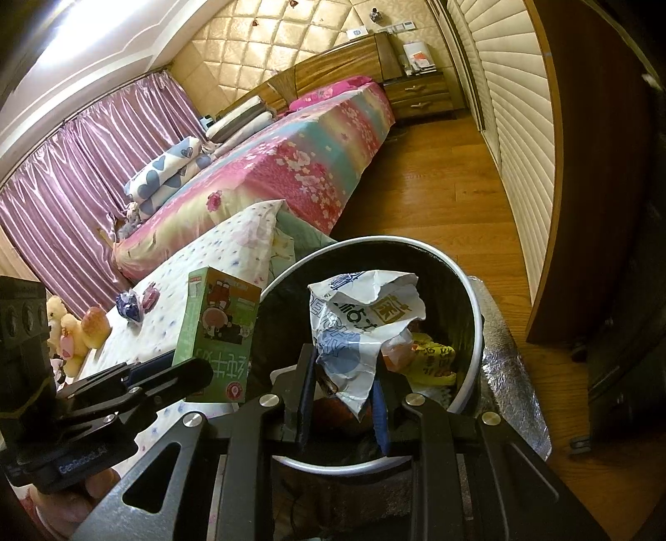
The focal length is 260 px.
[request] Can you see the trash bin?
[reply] Yes.
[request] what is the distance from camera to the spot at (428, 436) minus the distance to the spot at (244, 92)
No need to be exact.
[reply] About -207 centimeters.
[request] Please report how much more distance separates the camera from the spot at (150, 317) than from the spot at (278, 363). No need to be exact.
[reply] About 8 centimeters.
